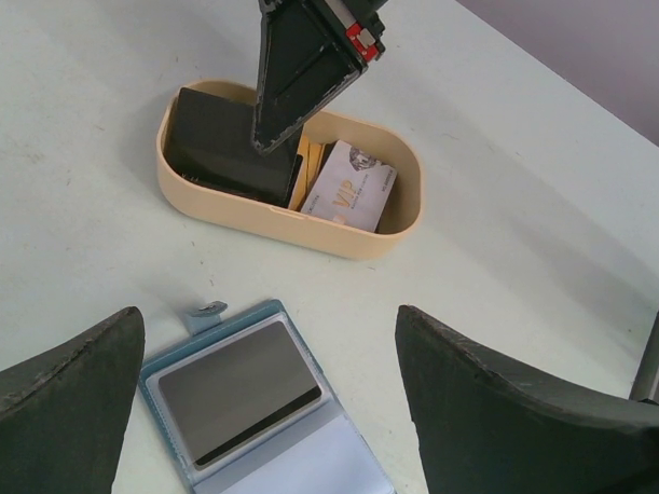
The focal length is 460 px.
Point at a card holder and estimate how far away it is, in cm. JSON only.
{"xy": [266, 447], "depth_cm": 26.3}
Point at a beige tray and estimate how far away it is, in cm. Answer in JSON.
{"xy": [216, 207], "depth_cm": 31.0}
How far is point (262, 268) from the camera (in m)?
0.326
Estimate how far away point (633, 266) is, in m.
0.412
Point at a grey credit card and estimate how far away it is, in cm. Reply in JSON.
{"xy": [235, 393], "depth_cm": 27.4}
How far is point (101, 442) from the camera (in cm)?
11.2
